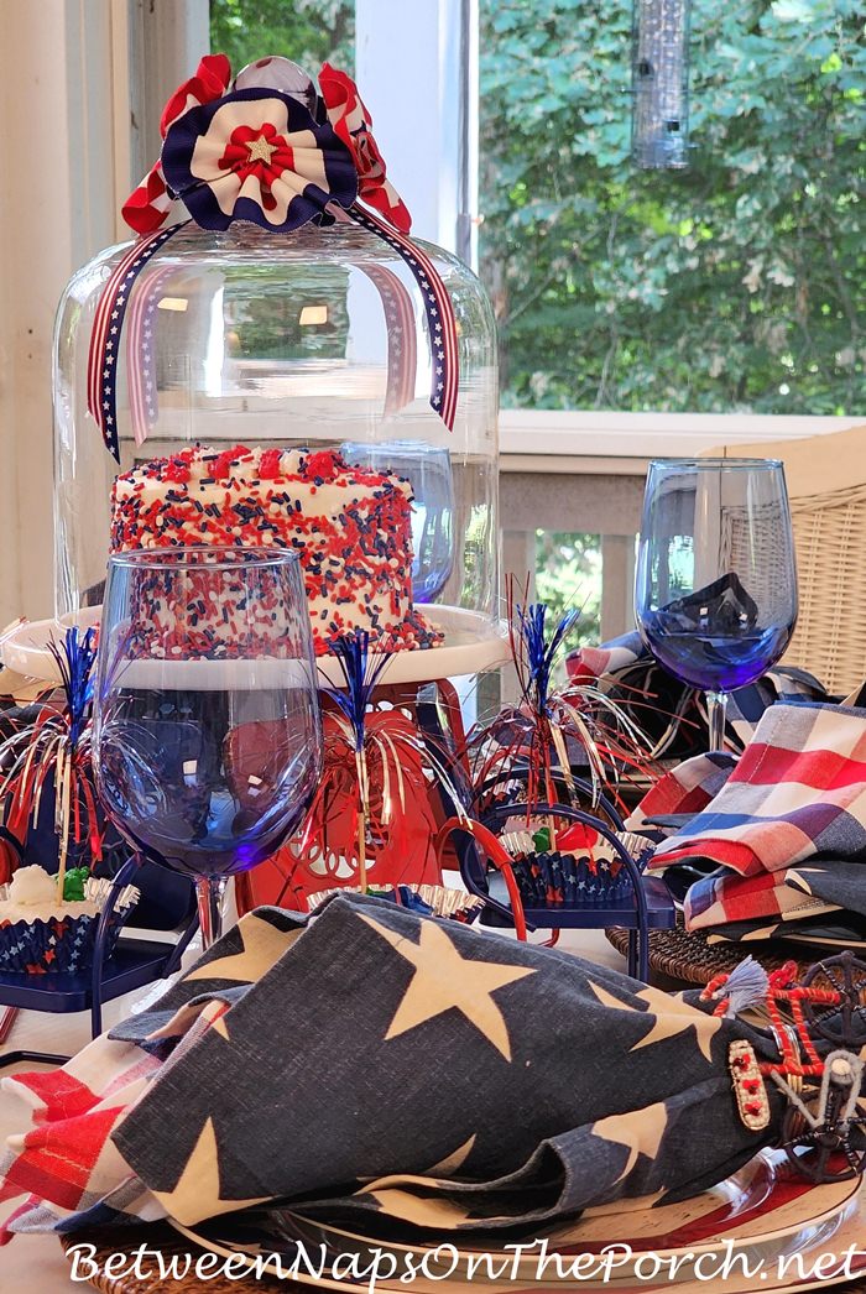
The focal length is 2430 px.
Say which is physically larger, the red white blue sprinkle cake at 296,517 or the foil firework pick at 371,776.
the red white blue sprinkle cake
From the camera, how far is the red white blue sprinkle cake at 296,517? (in m)
about 1.34 metres
Can you tell whether the second blue wine glass at 205,710 is broader than 0.055 metres? True or false?
true
Set the gripper width for the red white blue ribbon bow: how wide is it? (in m)
about 0.20 metres
Distance of the second blue wine glass at 205,710 relative to the foil firework pick at 371,776? (in m)
about 0.17 metres
Can you estimate how far the red white blue sprinkle cake at 296,517 is from the red white blue ribbon bow at 271,191? (in m)
about 0.21 metres
